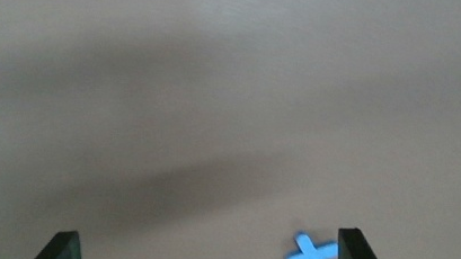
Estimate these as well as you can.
**Measure the gap from the fingertips to the blue plus. Report lengths in inches. Number only.**
6.2

